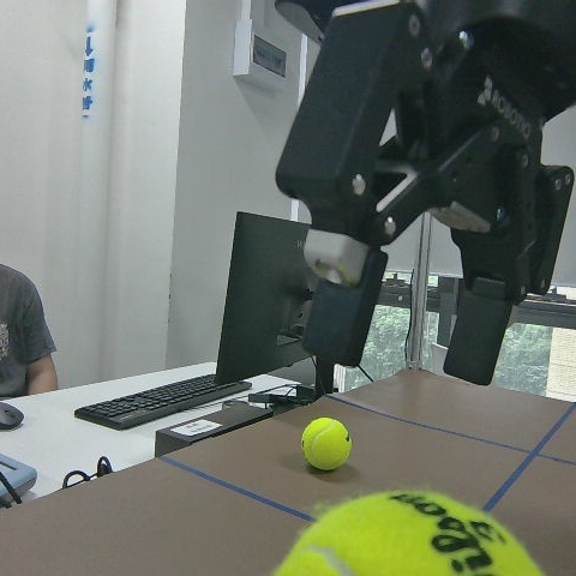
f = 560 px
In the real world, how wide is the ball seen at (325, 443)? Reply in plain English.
The real width of the ball seen at (325, 443) is roughly 6.5cm.

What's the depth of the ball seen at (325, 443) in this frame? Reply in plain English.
From the lens, the ball seen at (325, 443) is about 72.4cm away.

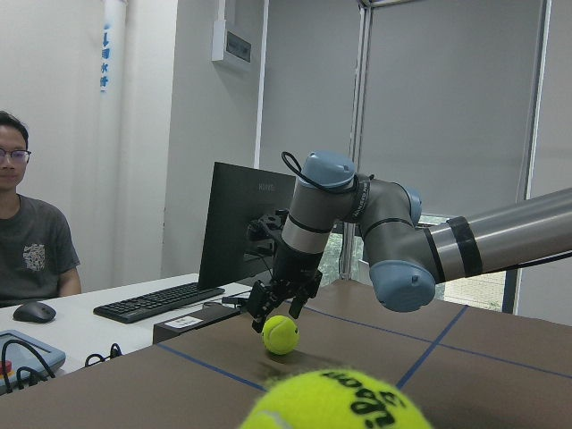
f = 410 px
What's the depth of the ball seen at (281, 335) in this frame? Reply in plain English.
From the lens, the ball seen at (281, 335) is about 72.6cm away.

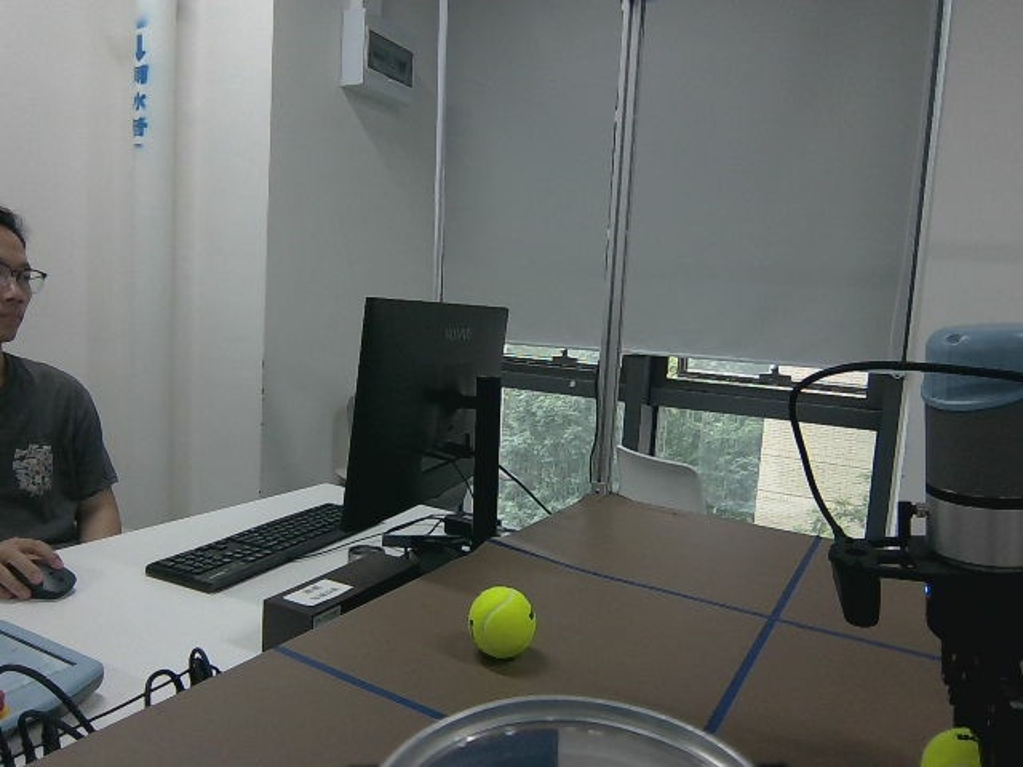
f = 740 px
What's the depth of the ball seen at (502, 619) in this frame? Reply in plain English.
From the lens, the ball seen at (502, 619) is about 71.6cm away.

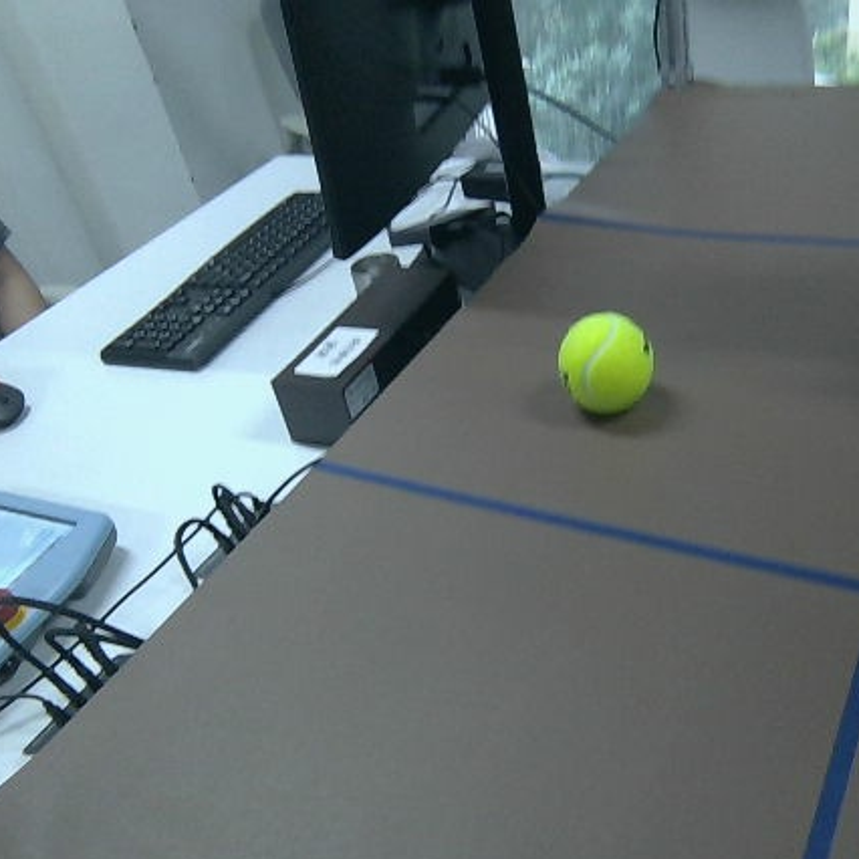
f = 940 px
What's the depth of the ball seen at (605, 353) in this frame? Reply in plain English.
From the lens, the ball seen at (605, 353) is about 64.4cm away.

